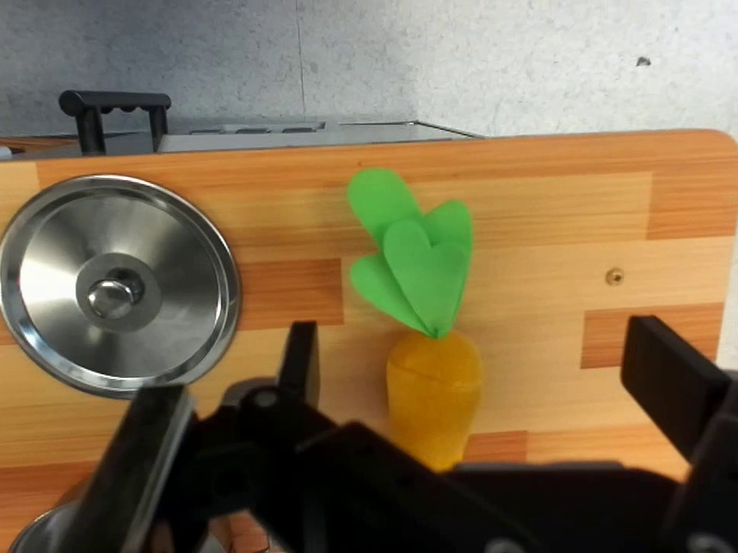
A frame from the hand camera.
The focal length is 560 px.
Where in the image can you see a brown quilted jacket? not in the image
Distance of the spot at pixel (320, 511) from the lens? Measure in inches. 3.6 inches
distance from camera to the spot at pixel (454, 61)? Measure in inches. 28.7 inches
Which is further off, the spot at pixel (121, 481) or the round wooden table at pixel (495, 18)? round wooden table not found
From the table at pixel (539, 279), how far is the spot at pixel (527, 140)? Measure in inches. 2.4 inches
